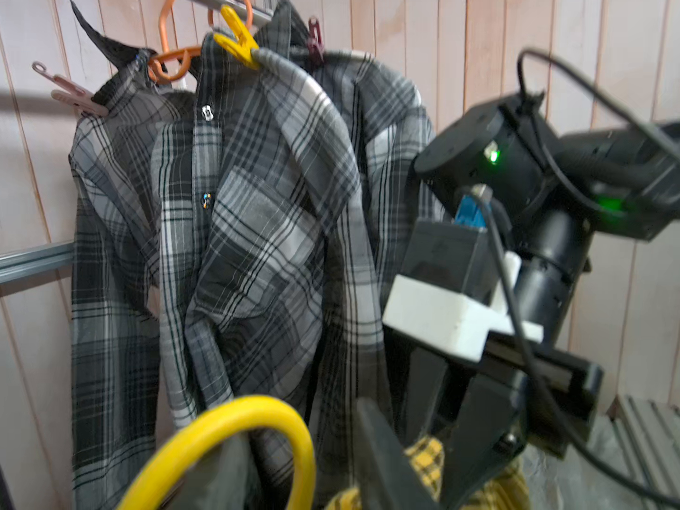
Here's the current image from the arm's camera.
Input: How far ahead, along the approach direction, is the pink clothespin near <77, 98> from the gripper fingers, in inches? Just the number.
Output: 12.5
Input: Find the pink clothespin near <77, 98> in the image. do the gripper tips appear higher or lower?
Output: lower
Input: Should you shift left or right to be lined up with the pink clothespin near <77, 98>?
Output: left
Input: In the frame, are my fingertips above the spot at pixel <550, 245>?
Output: no
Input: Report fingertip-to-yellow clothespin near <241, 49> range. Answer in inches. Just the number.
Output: 10.2
